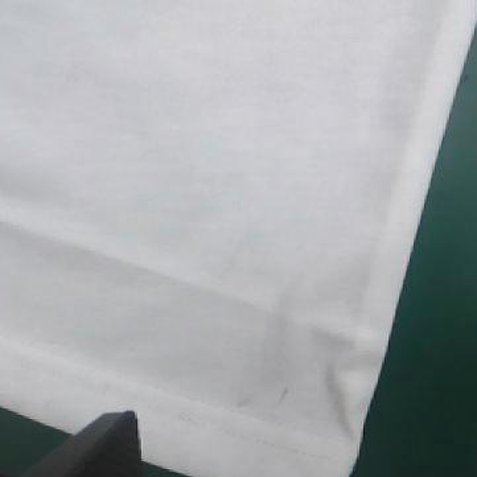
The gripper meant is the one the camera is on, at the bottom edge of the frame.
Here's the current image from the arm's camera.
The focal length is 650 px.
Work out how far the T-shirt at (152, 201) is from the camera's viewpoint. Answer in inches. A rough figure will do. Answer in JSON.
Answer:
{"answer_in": 7}
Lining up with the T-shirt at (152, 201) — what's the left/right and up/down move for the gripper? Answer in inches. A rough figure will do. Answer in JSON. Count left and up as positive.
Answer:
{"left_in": 2, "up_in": 1}
